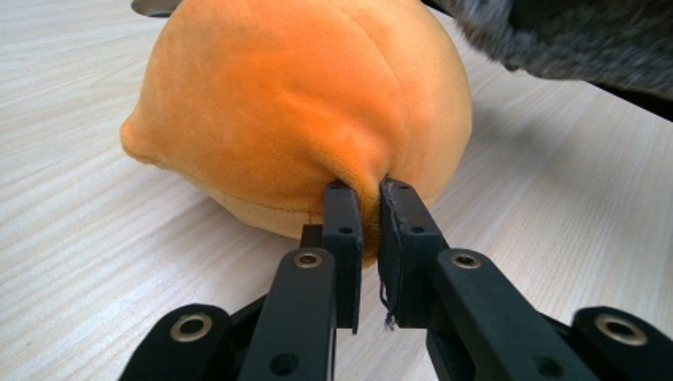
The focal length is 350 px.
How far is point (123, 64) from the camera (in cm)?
23.9
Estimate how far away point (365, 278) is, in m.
0.163
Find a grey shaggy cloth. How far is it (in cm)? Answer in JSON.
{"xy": [599, 42], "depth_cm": 15.9}
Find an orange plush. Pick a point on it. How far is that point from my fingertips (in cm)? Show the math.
Where the fingertips would meet: pixel (365, 213), depth ≈ 11.4 cm
Orange plush: pixel (305, 92), depth ≈ 9.4 cm
Forward = object depth − fingertip depth = 9.4 − 11.4 = -2.0 cm
Right of the fingertips ≈ -1.8 cm
Down from the fingertips ≈ -3.4 cm
Straight-line distance = √(forward² + right² + down²) = √((-2.0)² + (-1.8)² + (-3.4)²) = 4.3 cm
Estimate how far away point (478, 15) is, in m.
0.167
